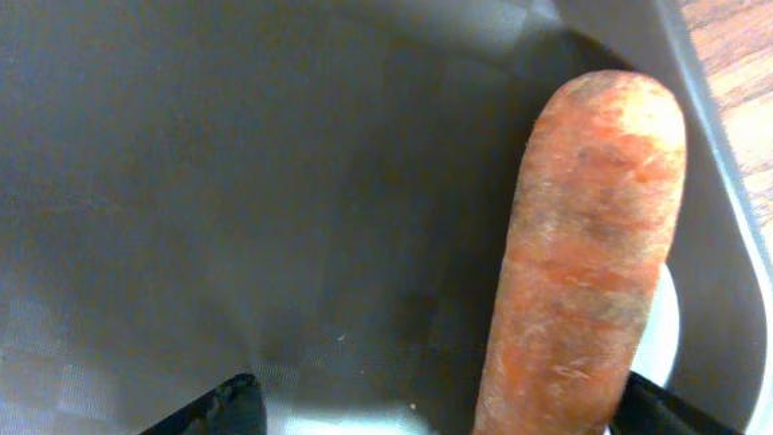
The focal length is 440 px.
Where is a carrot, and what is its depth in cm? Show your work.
Pixel: (603, 168)
Edge pixels: (502, 268), (651, 296)
Size in pixels = sqrt((651 - 502)^2 + (296 - 268)^2) = 152 px
Actual size ≈ 2.5 cm
Distance = focal length * actual size / size in pixels = 440 * 2.5 / 152 = 7.2 cm
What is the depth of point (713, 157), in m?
0.089
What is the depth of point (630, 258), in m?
0.068
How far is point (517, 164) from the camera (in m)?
0.093
